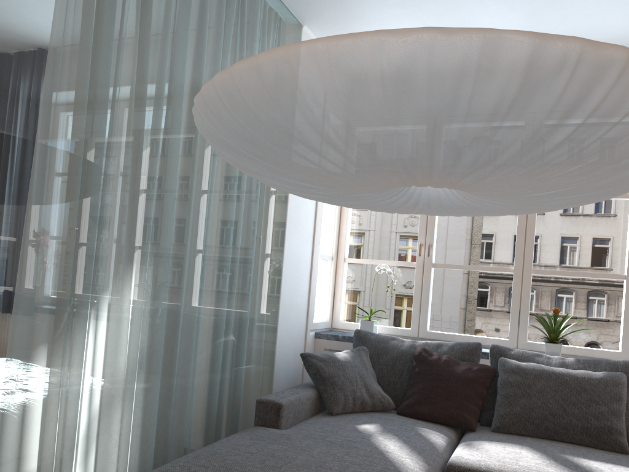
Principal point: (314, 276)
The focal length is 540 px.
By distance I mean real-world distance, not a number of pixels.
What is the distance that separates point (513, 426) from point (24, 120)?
2.64 meters

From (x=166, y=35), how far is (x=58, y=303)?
1.20m

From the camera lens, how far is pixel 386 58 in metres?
1.03

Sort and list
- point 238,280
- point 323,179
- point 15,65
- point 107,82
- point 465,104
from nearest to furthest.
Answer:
point 465,104, point 323,179, point 15,65, point 107,82, point 238,280

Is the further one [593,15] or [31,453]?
[593,15]

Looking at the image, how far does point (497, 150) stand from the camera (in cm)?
119

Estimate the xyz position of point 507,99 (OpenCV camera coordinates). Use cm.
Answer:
(37, -34, 105)

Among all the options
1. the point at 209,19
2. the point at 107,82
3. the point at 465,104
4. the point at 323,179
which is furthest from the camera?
the point at 209,19

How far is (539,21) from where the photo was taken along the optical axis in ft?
10.4

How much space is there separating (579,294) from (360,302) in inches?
913

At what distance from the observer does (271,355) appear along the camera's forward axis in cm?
337

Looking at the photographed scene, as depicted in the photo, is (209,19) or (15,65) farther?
(209,19)

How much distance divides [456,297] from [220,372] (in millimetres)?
58128

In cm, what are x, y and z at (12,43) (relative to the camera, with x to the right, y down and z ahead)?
(-90, -70, 163)

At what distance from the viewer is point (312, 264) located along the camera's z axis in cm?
384

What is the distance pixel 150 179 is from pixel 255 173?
70cm

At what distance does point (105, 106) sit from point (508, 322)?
58624 millimetres

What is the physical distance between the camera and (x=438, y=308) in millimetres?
59580

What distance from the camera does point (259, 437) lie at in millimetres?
2491

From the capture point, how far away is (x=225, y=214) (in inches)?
109

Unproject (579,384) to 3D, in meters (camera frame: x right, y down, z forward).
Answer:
(1.42, 0.57, 2.90)

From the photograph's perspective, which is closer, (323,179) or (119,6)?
(323,179)

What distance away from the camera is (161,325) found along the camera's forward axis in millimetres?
2364
